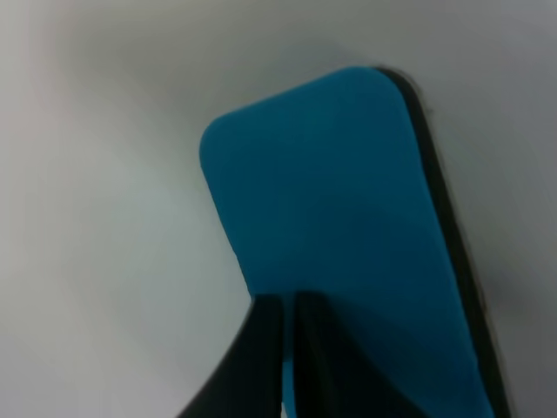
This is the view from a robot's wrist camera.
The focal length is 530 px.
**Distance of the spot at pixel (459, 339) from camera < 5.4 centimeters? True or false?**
false

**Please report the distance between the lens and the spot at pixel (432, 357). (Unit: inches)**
4.4 inches

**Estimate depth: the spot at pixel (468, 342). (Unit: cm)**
10.9 centimeters

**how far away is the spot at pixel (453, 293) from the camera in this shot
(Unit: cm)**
10.9 centimeters

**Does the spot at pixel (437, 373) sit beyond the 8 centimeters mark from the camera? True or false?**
true

